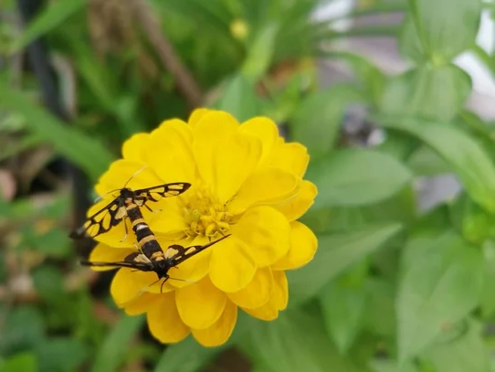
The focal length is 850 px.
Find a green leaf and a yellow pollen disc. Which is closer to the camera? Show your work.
Green leaf: pixel (435, 289), depth ≈ 26.6 cm
Yellow pollen disc: pixel (205, 215), depth ≈ 22.8 cm
Depths: 22.8 < 26.6
Answer: yellow pollen disc
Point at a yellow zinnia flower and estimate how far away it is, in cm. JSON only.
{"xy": [212, 211], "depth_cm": 22.6}
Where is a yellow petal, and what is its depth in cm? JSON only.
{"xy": [211, 141], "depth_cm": 22.1}
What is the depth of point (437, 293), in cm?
26.6
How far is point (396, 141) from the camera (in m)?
0.298
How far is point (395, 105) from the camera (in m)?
0.298
